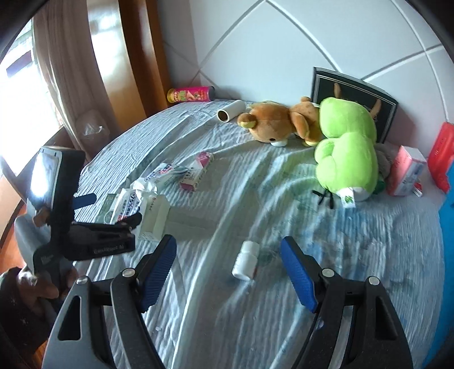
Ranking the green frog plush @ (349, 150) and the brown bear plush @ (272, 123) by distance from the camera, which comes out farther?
the brown bear plush

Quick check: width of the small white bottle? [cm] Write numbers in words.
three centimetres

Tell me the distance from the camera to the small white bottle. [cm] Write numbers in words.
twenty-one centimetres

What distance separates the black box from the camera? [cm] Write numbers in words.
thirty-three centimetres

